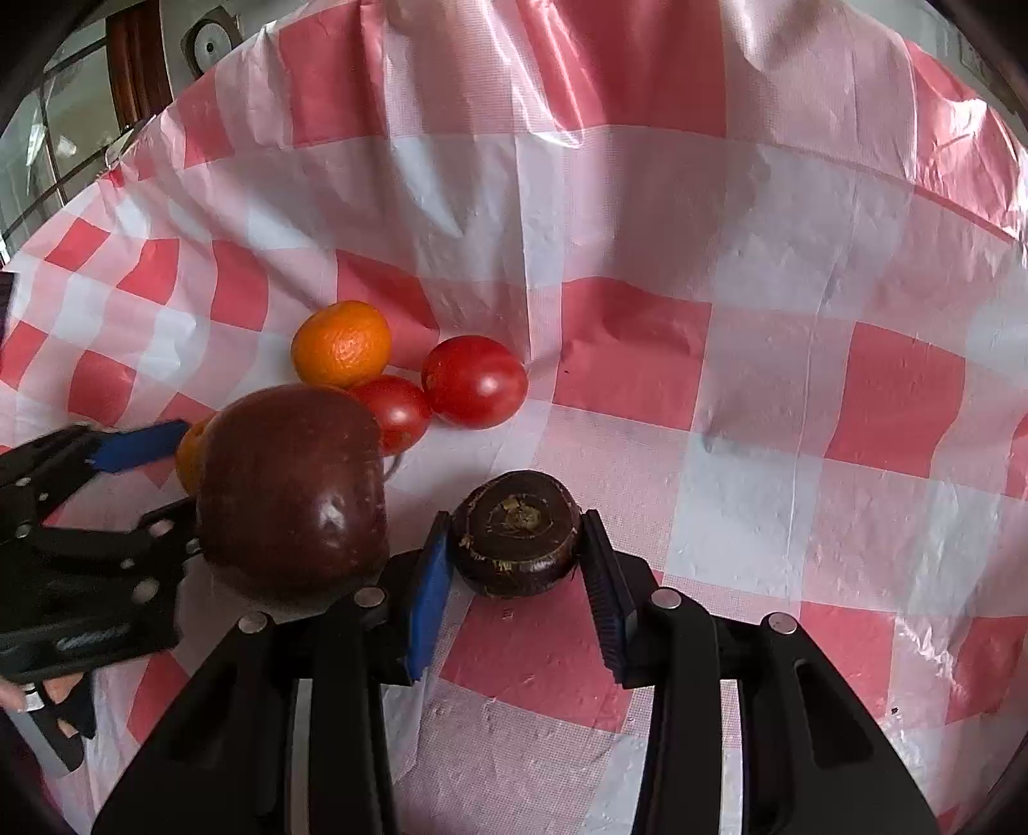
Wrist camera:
will need to grip the dark brown round fruit, how wide is it
(A) 3.6 centimetres
(B) 2.2 centimetres
(C) 5.9 centimetres
=> (A)
Tell which is farther away: the dark brown round fruit or the apple.
(A) the dark brown round fruit
(B) the apple
=> (A)
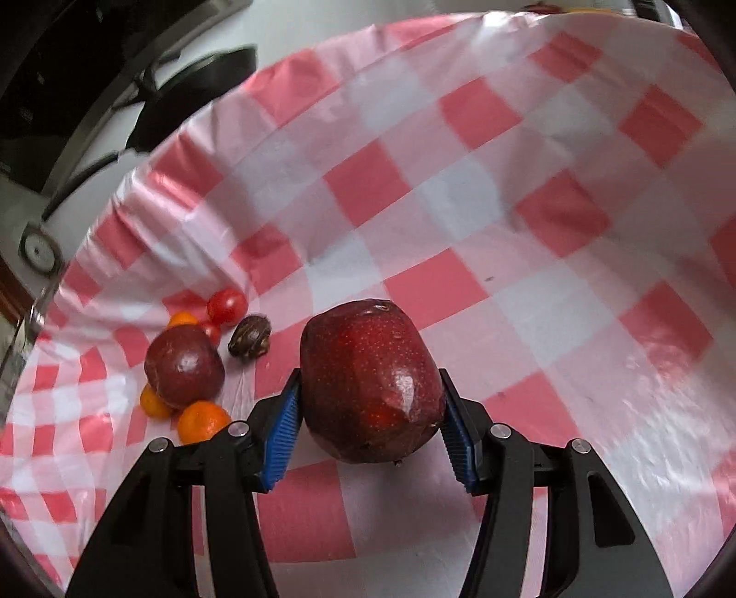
will need to grip the large dark red apple, how wide is it
(A) 2.8 centimetres
(B) 13.2 centimetres
(C) 7.9 centimetres
(D) 4.7 centimetres
=> (D)
Tell which is farther away: the checked tablecloth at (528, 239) or the large dark red apple.
(A) the checked tablecloth
(B) the large dark red apple
=> (A)
